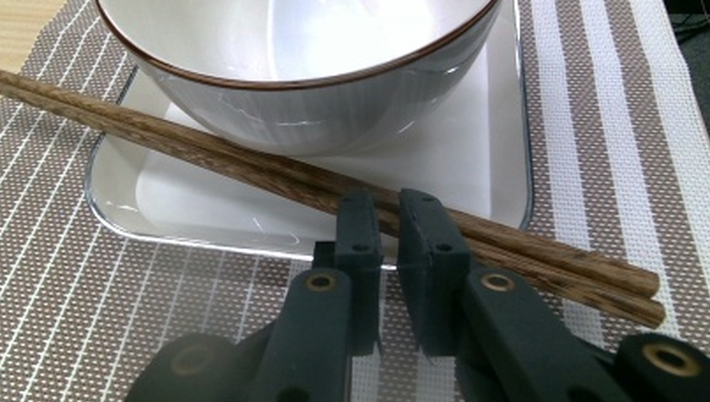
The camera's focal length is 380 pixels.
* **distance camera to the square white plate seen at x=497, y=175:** 5.5 inches
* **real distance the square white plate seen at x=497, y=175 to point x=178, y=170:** 4.8 inches
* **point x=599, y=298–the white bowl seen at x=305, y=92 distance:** 3.2 inches
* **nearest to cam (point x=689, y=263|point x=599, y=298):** point x=599, y=298
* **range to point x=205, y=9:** 5.2 inches
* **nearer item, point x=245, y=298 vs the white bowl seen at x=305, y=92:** the white bowl seen at x=305, y=92
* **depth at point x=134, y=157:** 5.8 inches
